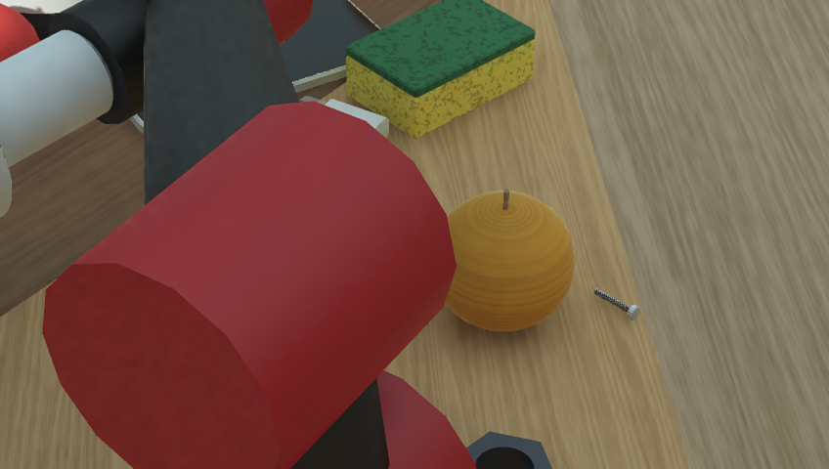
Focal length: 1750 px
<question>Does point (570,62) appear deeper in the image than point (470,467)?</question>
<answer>yes</answer>
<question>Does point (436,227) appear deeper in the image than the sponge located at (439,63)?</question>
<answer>no</answer>
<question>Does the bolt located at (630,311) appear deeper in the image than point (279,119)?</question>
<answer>yes</answer>
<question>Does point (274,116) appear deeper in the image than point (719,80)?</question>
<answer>no</answer>
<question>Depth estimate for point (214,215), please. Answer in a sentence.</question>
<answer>Measured from the camera, point (214,215) is 16.6 in away.</answer>
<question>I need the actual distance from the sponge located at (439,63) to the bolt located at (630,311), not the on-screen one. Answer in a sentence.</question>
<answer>The straight-line distance between the sponge located at (439,63) and the bolt located at (630,311) is 7.6 in.</answer>
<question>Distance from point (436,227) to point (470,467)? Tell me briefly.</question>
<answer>Straight-line distance, point (470,467) to point (436,227): 3.4 in.</answer>
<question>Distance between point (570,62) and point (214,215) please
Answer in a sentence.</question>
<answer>In the real scene, point (570,62) and point (214,215) are separated by 69.6 in, point to point.</answer>
